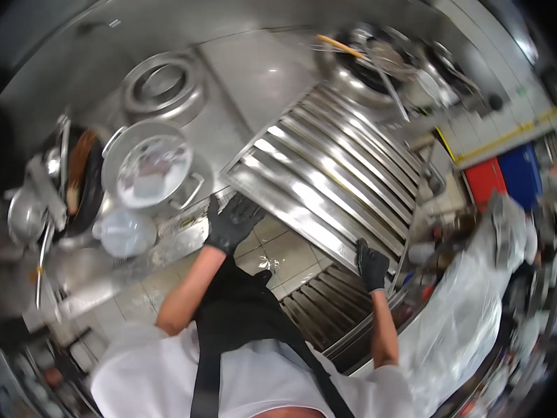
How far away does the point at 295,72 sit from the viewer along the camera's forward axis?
35.46 inches

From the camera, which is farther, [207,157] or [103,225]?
[207,157]

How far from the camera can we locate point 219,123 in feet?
2.522

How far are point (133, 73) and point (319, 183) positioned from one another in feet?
2.823

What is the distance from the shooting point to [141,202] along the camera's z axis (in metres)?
0.520

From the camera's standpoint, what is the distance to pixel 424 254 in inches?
52.35

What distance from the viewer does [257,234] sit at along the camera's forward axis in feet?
4.834

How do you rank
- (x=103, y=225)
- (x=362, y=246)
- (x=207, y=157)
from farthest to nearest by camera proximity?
(x=207, y=157) → (x=362, y=246) → (x=103, y=225)

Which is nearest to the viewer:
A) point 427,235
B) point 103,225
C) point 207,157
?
point 103,225

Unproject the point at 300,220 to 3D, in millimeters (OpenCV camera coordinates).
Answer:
(60, 32, 574)

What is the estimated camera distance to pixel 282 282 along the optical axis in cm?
151.0

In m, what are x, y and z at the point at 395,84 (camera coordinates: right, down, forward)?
(0.639, -0.666, 0.877)

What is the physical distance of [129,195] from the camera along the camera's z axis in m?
0.520

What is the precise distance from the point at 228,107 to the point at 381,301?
0.853m

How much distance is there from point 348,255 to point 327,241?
81 mm

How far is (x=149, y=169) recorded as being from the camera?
0.536m

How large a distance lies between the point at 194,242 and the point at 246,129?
1.503ft

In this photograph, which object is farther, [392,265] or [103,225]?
[392,265]

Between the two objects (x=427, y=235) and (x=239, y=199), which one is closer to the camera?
(x=239, y=199)

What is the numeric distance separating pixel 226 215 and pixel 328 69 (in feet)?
2.949

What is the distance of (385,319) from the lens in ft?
1.464

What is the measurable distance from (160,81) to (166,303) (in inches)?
32.64

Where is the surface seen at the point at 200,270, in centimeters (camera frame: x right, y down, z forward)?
(-16.5, 13.1, 42.1)
